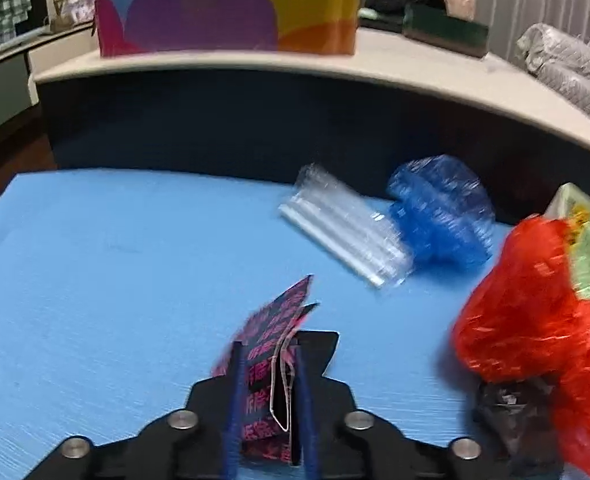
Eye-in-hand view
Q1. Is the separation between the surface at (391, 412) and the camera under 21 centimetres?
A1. Yes.

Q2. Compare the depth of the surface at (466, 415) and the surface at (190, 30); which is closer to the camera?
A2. The surface at (466, 415).

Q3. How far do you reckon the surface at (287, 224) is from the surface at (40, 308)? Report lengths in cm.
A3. 17.3 centimetres.

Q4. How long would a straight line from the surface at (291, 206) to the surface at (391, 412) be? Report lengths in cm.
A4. 15.2 centimetres.

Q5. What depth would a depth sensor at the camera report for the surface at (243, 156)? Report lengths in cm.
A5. 27.0 centimetres.

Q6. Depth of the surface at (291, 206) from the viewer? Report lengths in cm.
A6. 24.7 centimetres.

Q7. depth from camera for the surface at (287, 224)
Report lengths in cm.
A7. 24.2 centimetres.

